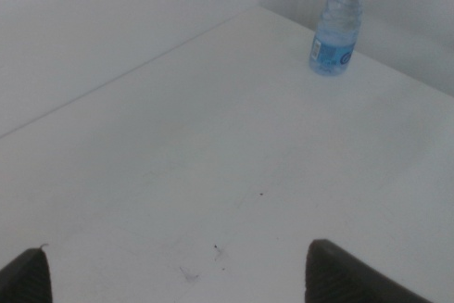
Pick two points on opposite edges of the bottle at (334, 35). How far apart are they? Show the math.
Actual size ≈ 6.2 cm
Edge pixels: (316, 30), (355, 41)
Size in pixels = √((355 - 316)² + (41 - 30)²) = 41 px
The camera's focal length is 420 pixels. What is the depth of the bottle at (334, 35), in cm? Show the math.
Depth = focal length · actual size / size in pixels = 420 · 6.2 / 41 = 63.5 cm
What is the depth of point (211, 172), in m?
0.580
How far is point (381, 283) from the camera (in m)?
0.090
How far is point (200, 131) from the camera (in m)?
0.635
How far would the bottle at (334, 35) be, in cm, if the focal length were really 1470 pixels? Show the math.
Depth = focal length · actual size / size in pixels = 1470 · 6.2 / 41 = 222.3 cm
